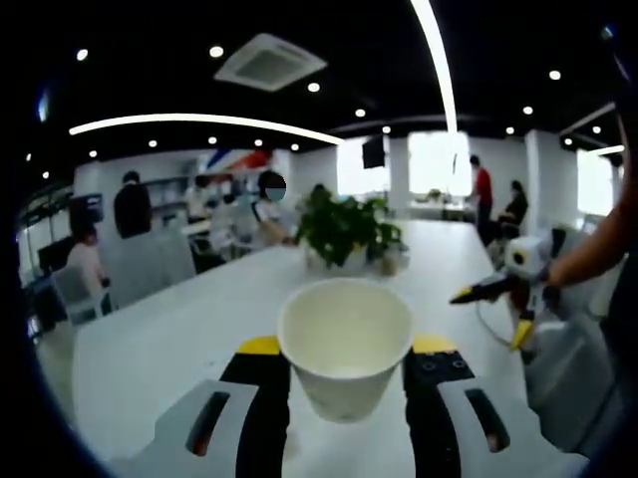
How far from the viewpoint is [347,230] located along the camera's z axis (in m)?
0.671

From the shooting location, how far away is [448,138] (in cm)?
433.3

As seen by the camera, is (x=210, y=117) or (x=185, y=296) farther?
(x=210, y=117)

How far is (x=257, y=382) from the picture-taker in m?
0.067

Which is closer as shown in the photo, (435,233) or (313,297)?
(313,297)

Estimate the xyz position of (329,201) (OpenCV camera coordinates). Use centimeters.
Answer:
(-3.9, -15.8, 76.5)

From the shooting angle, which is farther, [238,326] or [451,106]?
[451,106]

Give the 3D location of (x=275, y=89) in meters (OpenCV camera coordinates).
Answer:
(-0.833, -2.006, 2.101)

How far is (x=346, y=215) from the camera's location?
0.700m

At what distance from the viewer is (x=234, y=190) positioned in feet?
12.263

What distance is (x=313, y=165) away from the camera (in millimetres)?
6541

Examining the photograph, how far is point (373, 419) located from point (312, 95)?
4.370 meters

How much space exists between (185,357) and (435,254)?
1036 mm

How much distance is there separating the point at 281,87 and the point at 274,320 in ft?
9.058

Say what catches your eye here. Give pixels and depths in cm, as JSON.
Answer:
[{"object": "white paper cup", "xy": [344, 344], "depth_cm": 12.7}, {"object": "potted plant", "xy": [344, 227], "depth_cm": 66.2}]

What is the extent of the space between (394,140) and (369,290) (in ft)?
19.344

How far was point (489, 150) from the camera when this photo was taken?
3826 millimetres

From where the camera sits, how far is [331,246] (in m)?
0.725
